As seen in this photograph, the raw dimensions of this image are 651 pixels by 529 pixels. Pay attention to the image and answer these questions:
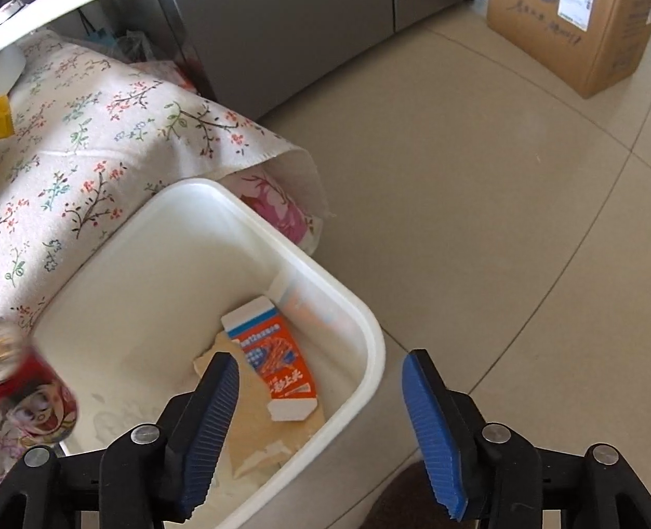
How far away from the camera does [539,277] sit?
0.450 m

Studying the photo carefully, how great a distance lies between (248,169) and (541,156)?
1.659 ft

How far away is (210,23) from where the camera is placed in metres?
0.402

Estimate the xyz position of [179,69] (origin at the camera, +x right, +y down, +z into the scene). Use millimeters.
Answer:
(-228, -303, 497)

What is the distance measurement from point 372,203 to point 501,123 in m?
0.296

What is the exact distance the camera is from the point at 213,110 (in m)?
0.258

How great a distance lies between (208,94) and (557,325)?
1.927ft

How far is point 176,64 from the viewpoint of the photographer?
49.2 centimetres

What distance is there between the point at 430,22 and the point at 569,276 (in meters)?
0.667

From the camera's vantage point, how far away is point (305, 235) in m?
0.385

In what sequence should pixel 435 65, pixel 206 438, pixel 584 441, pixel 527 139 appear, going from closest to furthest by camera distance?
pixel 206 438 < pixel 584 441 < pixel 527 139 < pixel 435 65

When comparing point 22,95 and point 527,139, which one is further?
point 527,139

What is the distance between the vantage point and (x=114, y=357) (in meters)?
0.308

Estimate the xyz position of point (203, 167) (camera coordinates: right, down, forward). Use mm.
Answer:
(-94, -74, 271)

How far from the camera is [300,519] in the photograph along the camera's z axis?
0.377 metres

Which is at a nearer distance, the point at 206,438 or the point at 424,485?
the point at 206,438

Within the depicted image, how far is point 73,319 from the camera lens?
0.820 ft

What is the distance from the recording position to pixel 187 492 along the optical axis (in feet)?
0.203

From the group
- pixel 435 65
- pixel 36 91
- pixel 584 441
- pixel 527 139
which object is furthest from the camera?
pixel 435 65

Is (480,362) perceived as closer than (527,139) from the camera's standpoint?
Yes

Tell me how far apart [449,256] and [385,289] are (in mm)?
97

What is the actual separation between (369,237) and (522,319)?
0.233 m

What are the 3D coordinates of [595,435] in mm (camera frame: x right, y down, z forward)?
(359, 231, 367)
